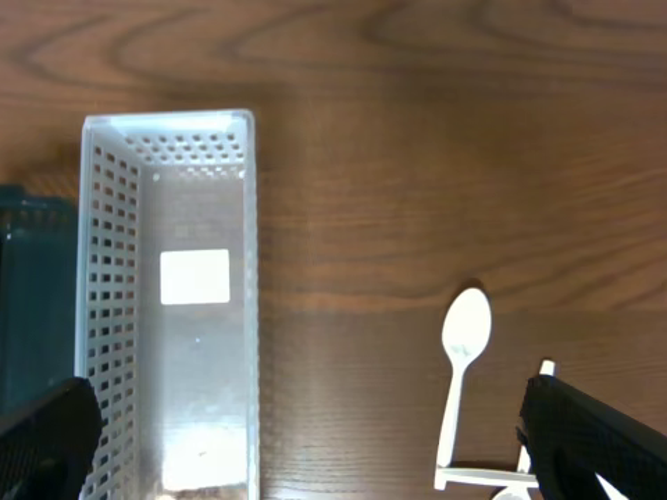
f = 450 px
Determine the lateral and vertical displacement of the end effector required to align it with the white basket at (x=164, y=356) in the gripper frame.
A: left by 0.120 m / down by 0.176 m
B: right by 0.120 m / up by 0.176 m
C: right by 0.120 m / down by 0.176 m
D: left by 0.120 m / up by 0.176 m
A
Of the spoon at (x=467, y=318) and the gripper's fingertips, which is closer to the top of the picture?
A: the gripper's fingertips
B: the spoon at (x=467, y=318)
B
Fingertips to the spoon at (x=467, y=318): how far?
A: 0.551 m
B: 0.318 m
B
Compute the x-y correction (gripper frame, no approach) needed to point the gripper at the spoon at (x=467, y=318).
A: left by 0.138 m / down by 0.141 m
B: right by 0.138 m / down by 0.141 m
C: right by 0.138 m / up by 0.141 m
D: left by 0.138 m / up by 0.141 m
B
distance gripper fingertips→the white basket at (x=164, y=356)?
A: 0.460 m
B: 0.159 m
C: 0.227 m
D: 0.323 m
D
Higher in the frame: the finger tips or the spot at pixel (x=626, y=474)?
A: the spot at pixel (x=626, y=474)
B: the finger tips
B
